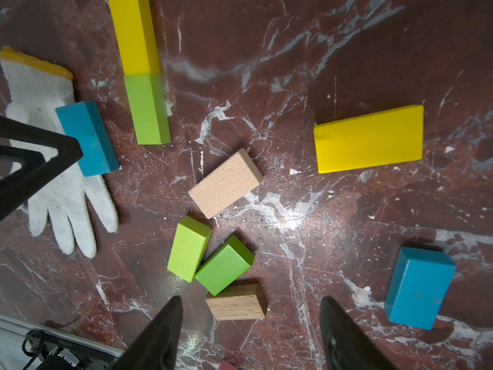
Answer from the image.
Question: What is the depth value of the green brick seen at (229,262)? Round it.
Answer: Approx. 19 cm

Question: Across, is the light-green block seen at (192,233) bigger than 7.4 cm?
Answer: No

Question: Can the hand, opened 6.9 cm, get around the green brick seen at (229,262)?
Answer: Yes

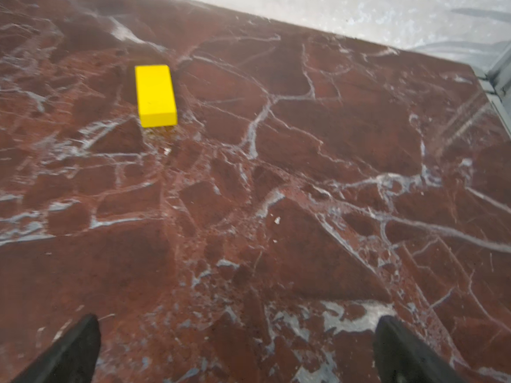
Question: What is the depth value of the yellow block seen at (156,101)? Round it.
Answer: Approx. 25 cm

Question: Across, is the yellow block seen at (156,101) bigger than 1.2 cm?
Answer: Yes

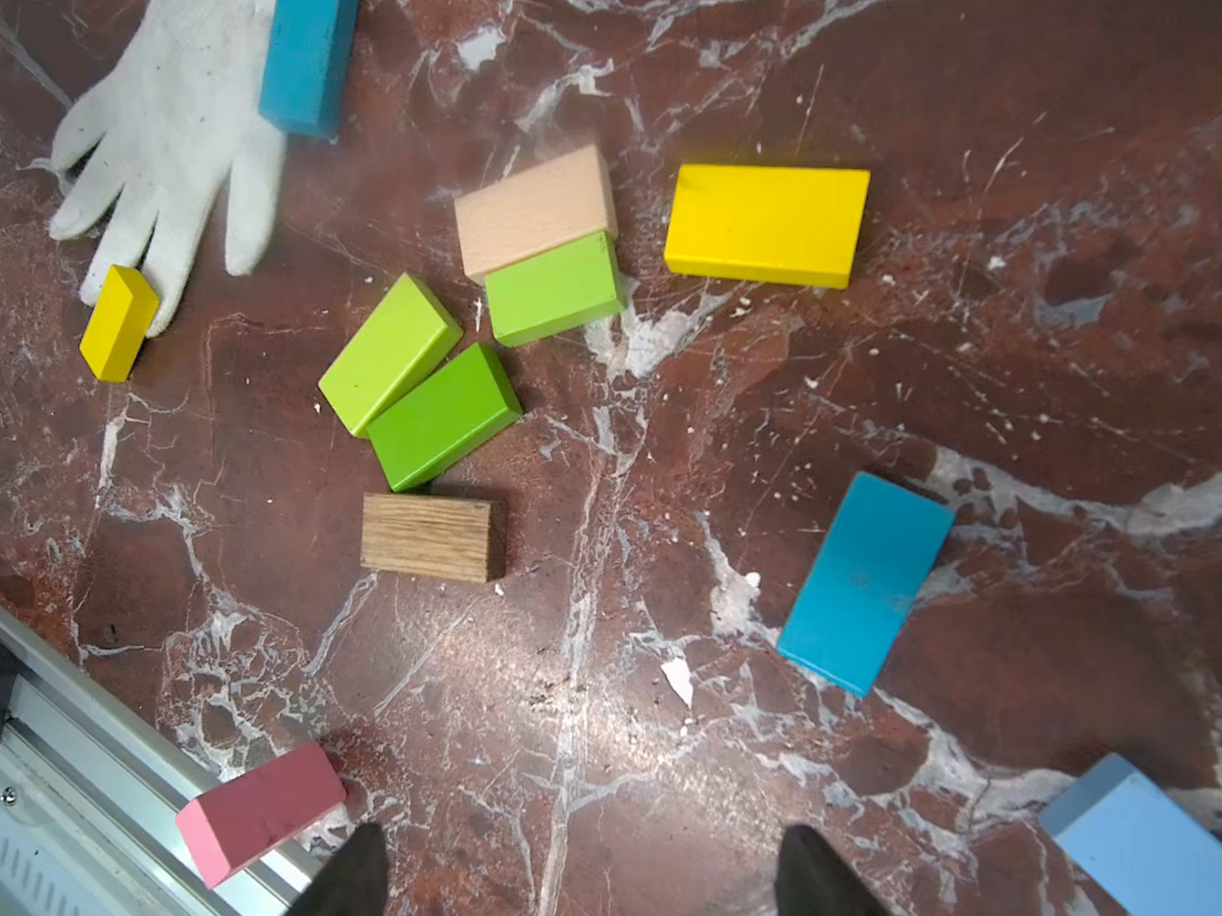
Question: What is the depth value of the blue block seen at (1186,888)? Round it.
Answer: Approx. 16 cm

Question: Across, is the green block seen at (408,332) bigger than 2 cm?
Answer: Yes

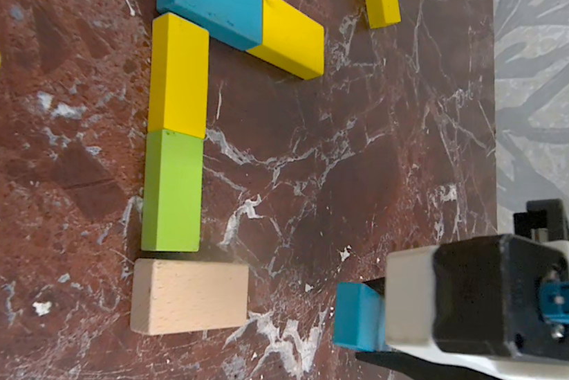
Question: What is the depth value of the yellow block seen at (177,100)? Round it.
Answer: Approx. 21 cm

